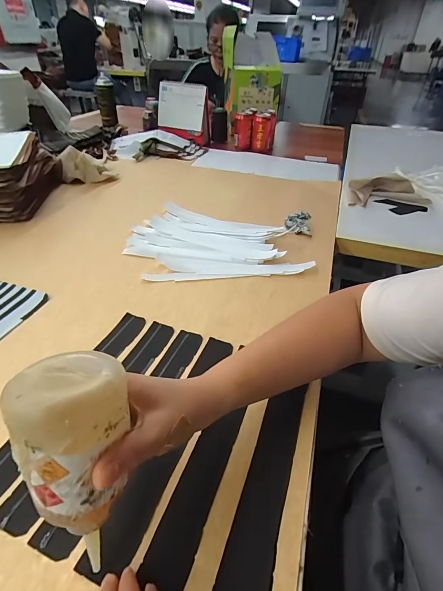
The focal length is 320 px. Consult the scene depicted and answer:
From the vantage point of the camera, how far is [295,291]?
51.1cm

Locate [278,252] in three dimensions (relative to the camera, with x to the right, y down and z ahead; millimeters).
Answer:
(102, -76, 570)

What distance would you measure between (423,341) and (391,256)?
16.15 inches

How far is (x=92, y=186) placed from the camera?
836 mm

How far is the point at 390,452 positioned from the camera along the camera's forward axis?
26.3 centimetres

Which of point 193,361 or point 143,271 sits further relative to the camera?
point 143,271

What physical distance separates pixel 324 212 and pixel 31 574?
2.886ft

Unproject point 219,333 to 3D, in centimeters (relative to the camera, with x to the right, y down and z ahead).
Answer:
(-0.3, 5.2, 44.0)

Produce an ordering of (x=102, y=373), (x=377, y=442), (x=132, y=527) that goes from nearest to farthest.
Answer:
(x=102, y=373), (x=132, y=527), (x=377, y=442)

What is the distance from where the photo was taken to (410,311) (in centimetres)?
27.6

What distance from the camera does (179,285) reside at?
1.736ft

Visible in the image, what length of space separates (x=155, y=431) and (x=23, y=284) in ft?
1.352

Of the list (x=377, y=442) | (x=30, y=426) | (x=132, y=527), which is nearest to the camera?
(x=30, y=426)

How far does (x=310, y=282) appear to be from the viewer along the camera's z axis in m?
0.520

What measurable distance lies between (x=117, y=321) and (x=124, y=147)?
2.548ft

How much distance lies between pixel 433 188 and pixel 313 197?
0.302 metres

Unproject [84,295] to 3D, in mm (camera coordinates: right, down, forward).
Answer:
(-213, 0, 496)

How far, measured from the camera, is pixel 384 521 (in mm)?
308

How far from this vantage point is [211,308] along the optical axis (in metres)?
0.481

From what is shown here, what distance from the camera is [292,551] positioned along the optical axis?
10.00 inches

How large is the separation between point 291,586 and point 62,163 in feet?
3.012

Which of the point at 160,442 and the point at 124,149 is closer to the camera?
the point at 160,442

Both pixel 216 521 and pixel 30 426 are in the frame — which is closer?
pixel 30 426
